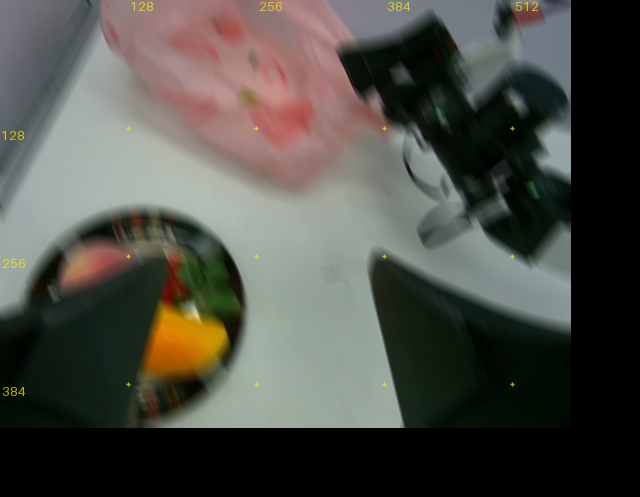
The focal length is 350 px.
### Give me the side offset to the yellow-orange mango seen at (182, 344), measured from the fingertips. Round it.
9 centimetres to the left

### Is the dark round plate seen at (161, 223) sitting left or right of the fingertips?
left

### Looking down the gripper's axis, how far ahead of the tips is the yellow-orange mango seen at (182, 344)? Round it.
3 centimetres

